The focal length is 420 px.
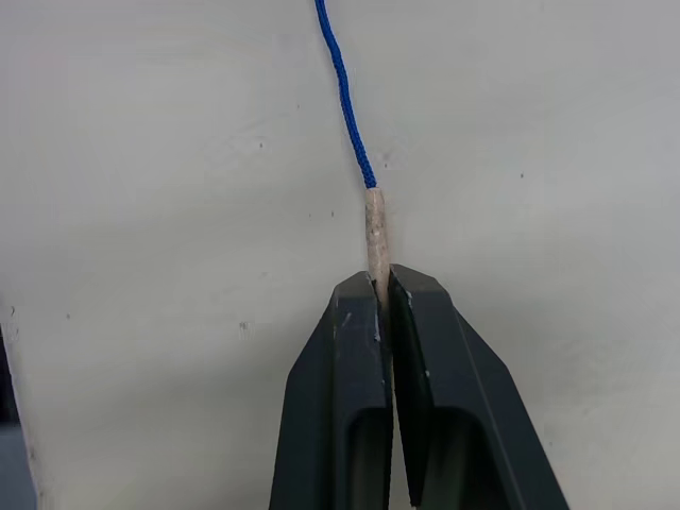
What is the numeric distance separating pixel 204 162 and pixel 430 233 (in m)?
0.061

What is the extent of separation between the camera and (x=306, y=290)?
4.02 inches

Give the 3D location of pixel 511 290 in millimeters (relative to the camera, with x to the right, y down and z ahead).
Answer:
(43, 10, 103)

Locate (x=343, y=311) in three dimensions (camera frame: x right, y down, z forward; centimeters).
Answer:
(0.1, 1.0, 7.3)

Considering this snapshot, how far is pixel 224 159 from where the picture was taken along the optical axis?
0.108 meters

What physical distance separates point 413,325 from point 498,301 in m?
0.041

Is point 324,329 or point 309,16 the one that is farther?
point 309,16

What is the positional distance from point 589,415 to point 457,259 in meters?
0.048

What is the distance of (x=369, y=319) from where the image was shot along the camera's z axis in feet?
0.234

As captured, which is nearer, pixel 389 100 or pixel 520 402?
pixel 520 402

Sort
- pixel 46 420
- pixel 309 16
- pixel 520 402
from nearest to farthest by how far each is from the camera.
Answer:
pixel 520 402, pixel 46 420, pixel 309 16

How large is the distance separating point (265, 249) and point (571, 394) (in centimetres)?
8.2

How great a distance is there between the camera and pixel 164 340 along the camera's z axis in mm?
99

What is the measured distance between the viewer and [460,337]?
0.069m

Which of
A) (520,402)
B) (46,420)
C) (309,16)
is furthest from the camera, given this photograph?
(309,16)

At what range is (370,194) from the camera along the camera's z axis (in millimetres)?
107

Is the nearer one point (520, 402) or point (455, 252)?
point (520, 402)

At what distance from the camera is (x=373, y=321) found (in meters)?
0.071

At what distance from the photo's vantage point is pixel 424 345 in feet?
0.220

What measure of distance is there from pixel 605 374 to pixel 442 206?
2.23 inches

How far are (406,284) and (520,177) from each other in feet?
0.169

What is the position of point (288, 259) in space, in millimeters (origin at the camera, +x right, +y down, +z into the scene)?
(-13, 2, 104)

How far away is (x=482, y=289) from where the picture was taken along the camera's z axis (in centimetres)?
10.3
